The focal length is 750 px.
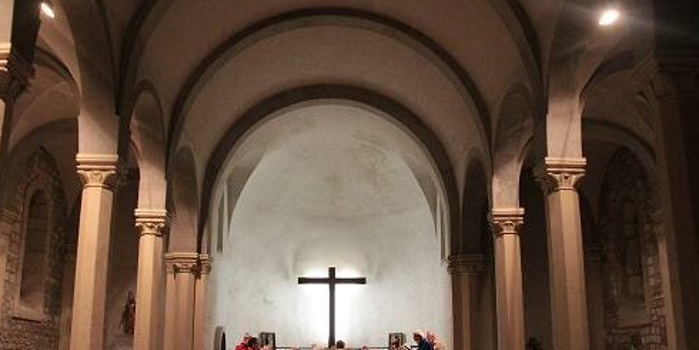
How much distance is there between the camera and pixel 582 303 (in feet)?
31.3

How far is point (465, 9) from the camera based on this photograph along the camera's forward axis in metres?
12.6

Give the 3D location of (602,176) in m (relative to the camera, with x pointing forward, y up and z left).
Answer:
(19.29, -0.04, -6.42)

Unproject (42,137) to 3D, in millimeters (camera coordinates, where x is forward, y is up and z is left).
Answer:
(15866, 799, 6607)

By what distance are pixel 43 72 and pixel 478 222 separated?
395 inches

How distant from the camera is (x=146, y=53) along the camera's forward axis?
11.7 metres

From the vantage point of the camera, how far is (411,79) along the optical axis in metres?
16.6

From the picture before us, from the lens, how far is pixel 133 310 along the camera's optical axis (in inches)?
801

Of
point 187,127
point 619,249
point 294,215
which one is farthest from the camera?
point 294,215

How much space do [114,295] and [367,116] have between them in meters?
8.55

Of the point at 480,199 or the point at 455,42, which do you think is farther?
the point at 480,199

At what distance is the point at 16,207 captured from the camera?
1615cm

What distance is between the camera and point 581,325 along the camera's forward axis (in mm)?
9432

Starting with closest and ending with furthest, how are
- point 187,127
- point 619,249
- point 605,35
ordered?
1. point 605,35
2. point 187,127
3. point 619,249

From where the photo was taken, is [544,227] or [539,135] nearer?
[539,135]

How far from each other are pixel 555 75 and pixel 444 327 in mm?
13449

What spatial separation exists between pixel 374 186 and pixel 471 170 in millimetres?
10290

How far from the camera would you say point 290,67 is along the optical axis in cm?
1702

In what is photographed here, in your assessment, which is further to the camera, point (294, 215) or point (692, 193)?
point (294, 215)

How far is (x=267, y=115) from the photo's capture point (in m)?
18.1

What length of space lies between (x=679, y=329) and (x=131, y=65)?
790cm

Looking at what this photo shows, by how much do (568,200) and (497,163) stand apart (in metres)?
3.66

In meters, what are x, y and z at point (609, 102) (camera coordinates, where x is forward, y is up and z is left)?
(15.51, 1.48, -5.30)
